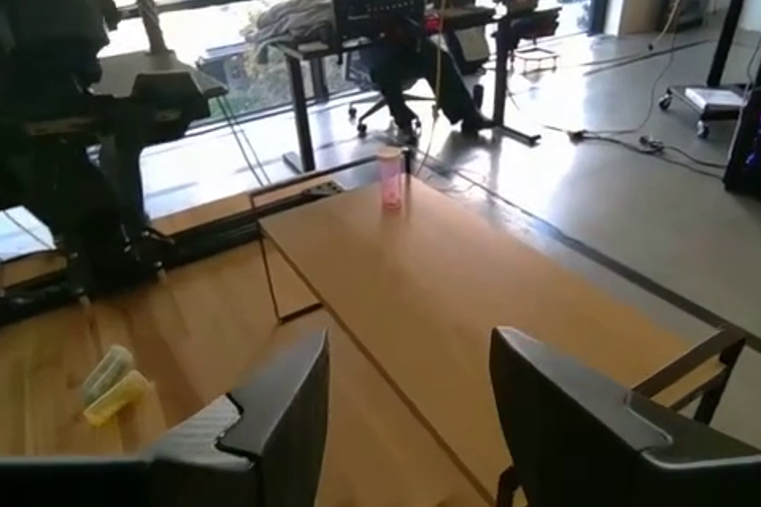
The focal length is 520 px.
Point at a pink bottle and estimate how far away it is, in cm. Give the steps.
Pixel: (388, 201)
Edge pixels: (390, 147), (390, 208)
Span in pixels = 208 - 147 = 61 px
Real span ~ 7.0 cm
Depth = focal length * real span / span in pixels = 520 * 7.0 / 61 = 59.7 cm
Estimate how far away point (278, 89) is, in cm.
405.0
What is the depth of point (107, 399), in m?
0.543
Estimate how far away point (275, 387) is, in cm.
7.6
